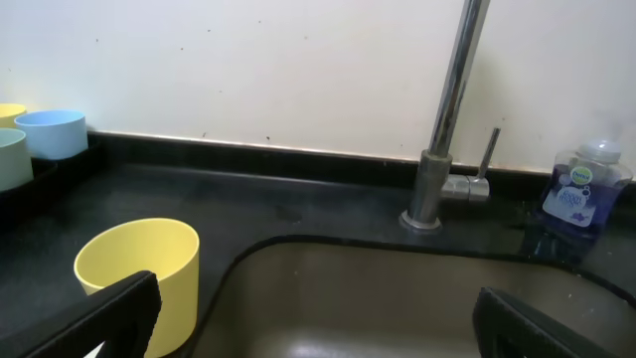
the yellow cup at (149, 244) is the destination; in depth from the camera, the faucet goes closer
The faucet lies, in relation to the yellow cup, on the right side of it in the image.
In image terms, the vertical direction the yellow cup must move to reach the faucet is up.
